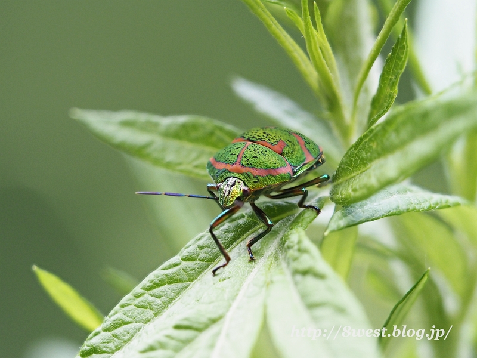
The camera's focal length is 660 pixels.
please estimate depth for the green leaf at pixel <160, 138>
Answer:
8.5 centimetres.
